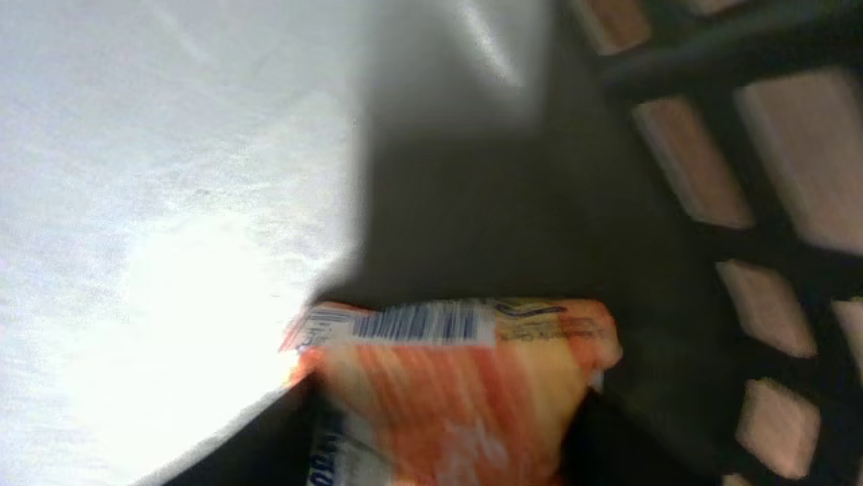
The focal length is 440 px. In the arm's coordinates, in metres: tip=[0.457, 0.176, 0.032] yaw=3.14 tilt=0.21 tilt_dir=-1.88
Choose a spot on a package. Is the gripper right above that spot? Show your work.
Package: pixel (456, 378)
Where the gripper would land: (430, 399)
Offset right in the image: about 0.004 m
Offset up in the image: about 0.014 m
Image right, in the arm's axes = (cos(yaw), sin(yaw)) = (cos(3.14), sin(3.14)) = (-1.000, 0.002)
Image up, in the arm's axes = (-sin(yaw), cos(yaw)) = (-0.002, -1.000)
Move = offset right * image right + offset up * image up = 0.004 * (-1.000, 0.002) + 0.014 * (-0.002, -1.000) = (-0.004, -0.014) m
New position = tip + move = (0.457, 0.176) + (-0.004, -0.014) = (0.453, 0.162) m
Distance to move = sqrt((-0.004)^2 + (-0.014)^2) = 0.015 m
Lined up (within 0.02 m)? 0.015 < 0.02, so yes
